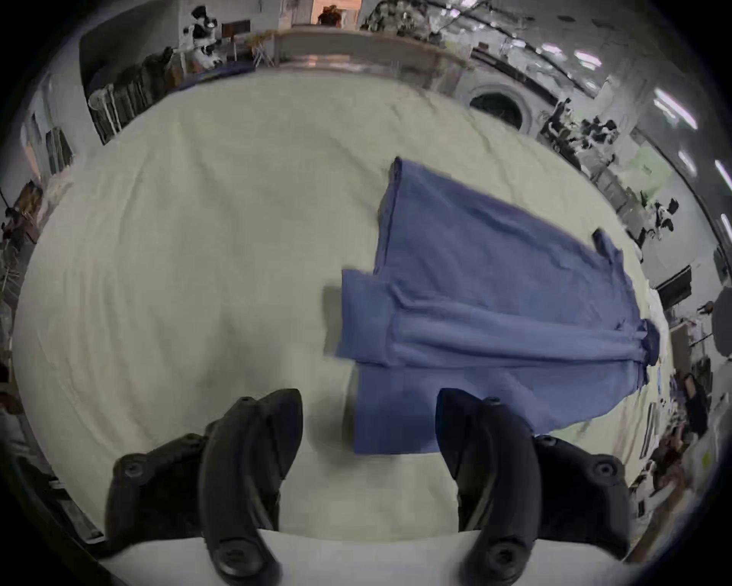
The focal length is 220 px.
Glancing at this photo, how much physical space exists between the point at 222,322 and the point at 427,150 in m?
0.286

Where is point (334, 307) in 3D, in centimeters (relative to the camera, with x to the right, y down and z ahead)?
(-2.0, 0.8, 13.2)

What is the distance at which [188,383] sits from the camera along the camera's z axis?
9.5 centimetres

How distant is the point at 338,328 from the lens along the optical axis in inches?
5.04

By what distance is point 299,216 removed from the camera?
0.498 ft

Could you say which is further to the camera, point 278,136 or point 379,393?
point 278,136

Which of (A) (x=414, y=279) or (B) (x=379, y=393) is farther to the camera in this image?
(A) (x=414, y=279)

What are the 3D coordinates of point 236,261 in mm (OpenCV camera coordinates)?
(-88, -21, 129)

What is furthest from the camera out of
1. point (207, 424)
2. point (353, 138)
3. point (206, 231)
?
point (353, 138)

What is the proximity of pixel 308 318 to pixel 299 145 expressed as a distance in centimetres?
18.6

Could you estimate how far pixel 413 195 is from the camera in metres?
0.174

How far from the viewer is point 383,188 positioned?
0.182 m

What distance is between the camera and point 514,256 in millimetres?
183

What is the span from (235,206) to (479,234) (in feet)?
0.706

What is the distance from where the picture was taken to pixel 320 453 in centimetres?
10.0

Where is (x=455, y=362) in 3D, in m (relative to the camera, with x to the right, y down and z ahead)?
(0.061, 0.047, 0.136)

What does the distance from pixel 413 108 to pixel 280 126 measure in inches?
10.28

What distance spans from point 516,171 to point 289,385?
0.435 metres

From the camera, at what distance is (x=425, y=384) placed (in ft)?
0.406

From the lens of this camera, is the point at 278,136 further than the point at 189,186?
Yes

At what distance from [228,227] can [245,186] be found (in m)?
0.046

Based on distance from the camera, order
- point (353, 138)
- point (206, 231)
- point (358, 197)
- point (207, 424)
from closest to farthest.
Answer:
1. point (207, 424)
2. point (206, 231)
3. point (358, 197)
4. point (353, 138)

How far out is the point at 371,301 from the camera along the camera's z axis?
135mm
